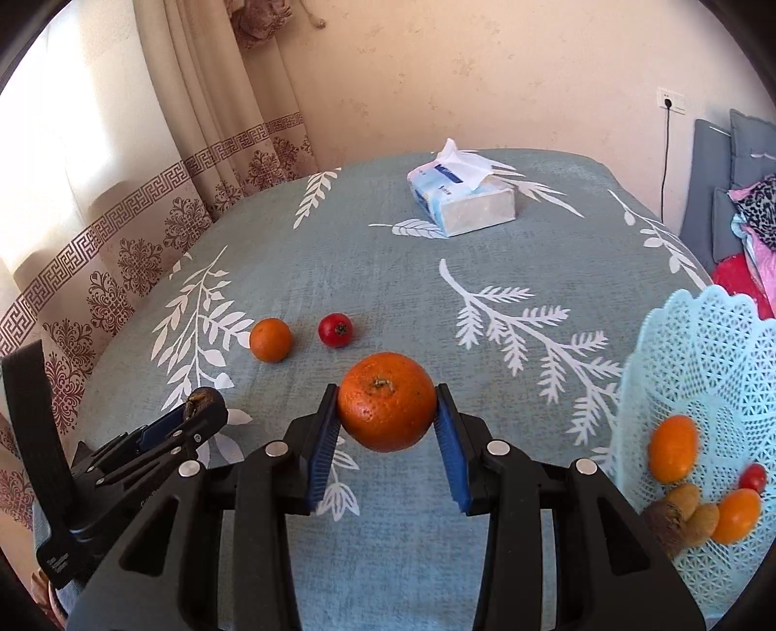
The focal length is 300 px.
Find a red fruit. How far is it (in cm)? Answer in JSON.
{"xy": [335, 329], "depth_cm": 23.1}
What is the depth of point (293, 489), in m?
0.066
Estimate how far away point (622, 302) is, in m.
0.200
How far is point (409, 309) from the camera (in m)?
0.255
